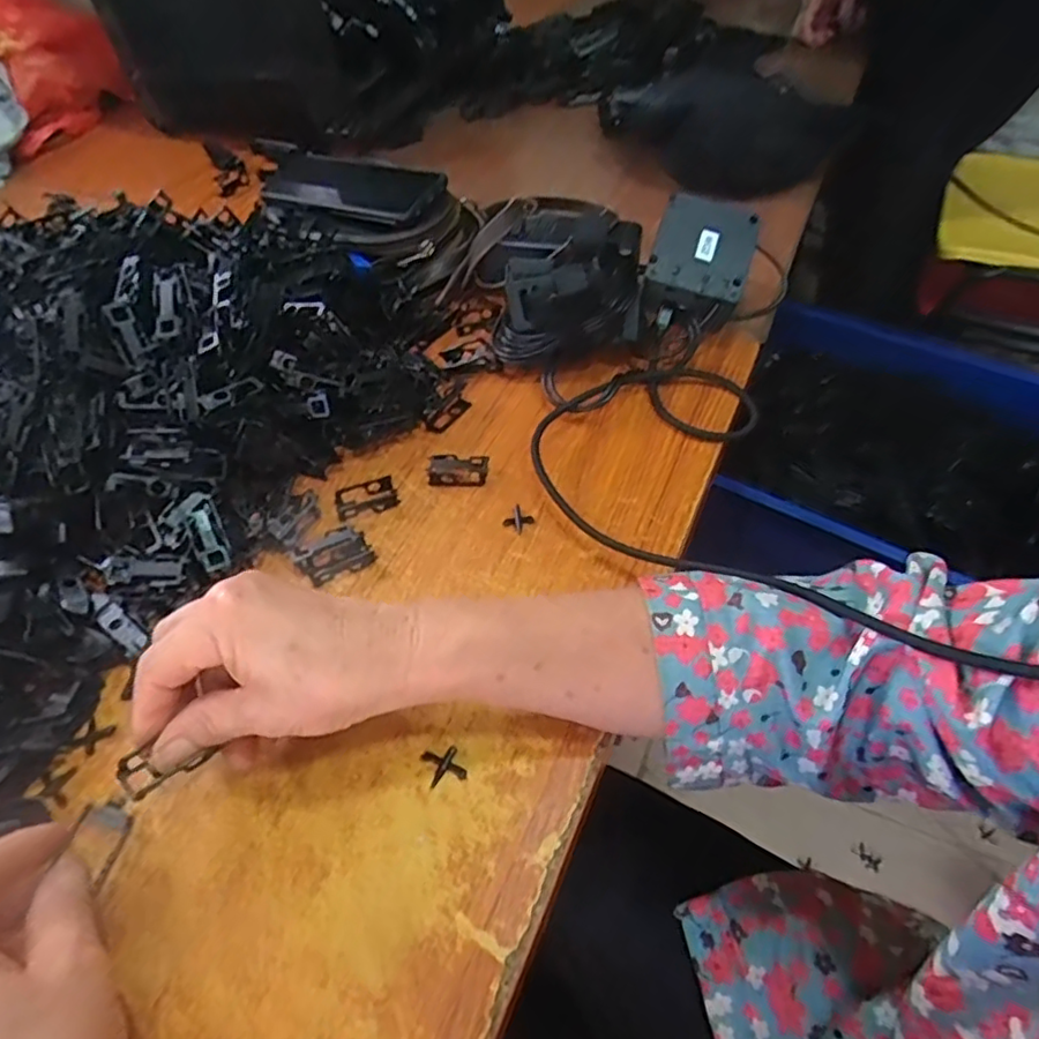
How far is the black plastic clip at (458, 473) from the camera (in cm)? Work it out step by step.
Edges: (427, 470), (488, 471)
True size ≈ 4.1 cm
Size in the image = √((488 - 427)² + (471 - 470)²) = 61 px
Focal length ≈ 690 px
Distance = focal length × true size / size in the image = 690 × 4.1 / 61 = 46.4 cm
